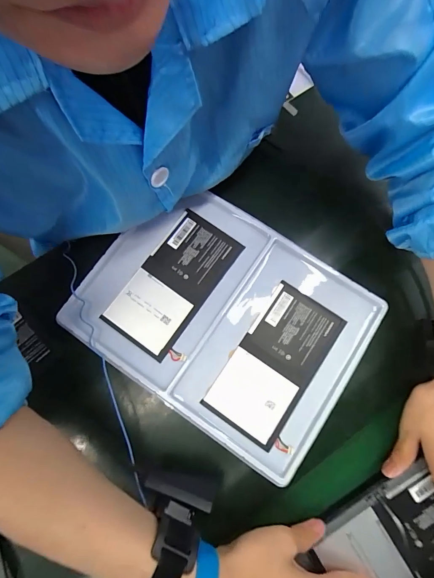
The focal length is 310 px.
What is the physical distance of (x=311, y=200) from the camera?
0.42 metres

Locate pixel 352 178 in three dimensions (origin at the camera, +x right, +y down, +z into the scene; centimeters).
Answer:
(18.8, -15.4, 43.2)

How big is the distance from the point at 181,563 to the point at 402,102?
1.304 feet

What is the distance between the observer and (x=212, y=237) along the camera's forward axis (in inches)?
15.43

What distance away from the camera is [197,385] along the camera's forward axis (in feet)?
1.15

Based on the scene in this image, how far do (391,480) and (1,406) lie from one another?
0.38 meters

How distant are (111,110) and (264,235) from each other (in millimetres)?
226

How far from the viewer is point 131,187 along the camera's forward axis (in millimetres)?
274

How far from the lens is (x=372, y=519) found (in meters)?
0.32

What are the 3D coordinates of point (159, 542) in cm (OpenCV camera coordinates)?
(-4.4, 19.4, 23.7)

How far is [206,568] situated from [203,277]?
27.0cm

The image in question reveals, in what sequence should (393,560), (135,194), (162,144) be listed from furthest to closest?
(393,560) > (135,194) > (162,144)

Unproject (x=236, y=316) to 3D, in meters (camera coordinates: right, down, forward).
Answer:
(0.023, 0.034, 0.372)

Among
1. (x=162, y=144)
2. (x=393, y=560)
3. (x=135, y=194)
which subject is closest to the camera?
(x=162, y=144)

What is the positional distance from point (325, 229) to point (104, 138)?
11.90 inches

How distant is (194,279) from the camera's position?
380 millimetres

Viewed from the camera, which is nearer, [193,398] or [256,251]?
[193,398]

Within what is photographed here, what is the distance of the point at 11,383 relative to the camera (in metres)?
0.25

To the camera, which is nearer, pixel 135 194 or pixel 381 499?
pixel 135 194

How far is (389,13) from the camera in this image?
22.1cm

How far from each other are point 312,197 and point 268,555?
0.39 metres

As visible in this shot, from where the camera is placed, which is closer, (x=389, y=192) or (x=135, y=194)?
(x=135, y=194)

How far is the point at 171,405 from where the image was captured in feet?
1.14
